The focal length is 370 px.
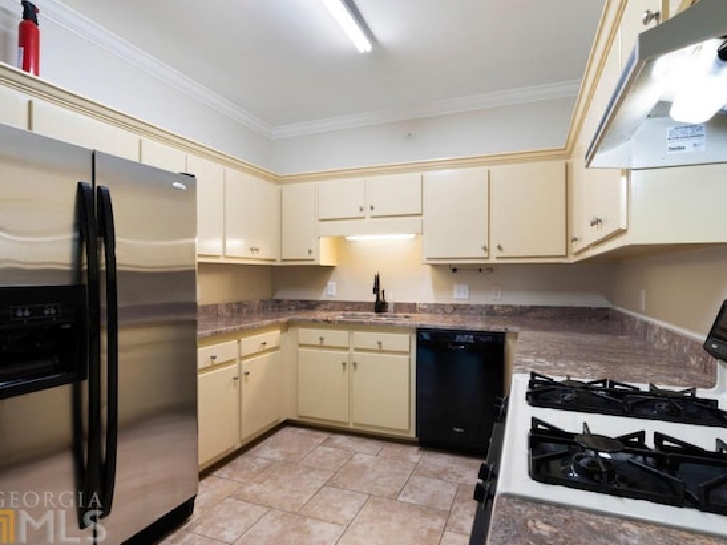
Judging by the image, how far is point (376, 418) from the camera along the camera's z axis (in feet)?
8.97

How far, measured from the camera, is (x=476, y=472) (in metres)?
2.27

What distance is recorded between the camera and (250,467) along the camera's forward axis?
7.96 feet

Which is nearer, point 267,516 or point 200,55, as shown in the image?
point 267,516

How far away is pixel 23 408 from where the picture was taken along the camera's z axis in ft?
4.22

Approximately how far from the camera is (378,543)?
171cm

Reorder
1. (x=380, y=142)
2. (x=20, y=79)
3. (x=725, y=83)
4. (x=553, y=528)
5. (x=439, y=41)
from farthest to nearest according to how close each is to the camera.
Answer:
1. (x=380, y=142)
2. (x=439, y=41)
3. (x=20, y=79)
4. (x=725, y=83)
5. (x=553, y=528)

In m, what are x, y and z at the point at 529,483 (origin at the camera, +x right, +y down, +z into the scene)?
(0.27, 0.34, 0.58)

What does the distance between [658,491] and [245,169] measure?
9.83 feet

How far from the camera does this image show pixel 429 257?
112 inches

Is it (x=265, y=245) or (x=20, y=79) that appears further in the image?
(x=265, y=245)

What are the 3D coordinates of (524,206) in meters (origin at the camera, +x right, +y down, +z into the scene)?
(1.16, -0.47, 2.60)

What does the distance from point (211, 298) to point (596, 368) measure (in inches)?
106

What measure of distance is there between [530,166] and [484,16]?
3.29 ft

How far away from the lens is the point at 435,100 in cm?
305

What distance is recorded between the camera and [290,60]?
2547 mm

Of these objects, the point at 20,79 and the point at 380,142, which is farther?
the point at 380,142

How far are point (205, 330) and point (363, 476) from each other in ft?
4.27

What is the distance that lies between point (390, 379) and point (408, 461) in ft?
1.81

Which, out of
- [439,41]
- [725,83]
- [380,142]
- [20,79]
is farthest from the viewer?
[380,142]

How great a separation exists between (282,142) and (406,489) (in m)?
3.19

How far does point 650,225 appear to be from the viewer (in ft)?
3.74

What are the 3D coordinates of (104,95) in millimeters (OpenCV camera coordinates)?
(-1570, -1081, 2375)
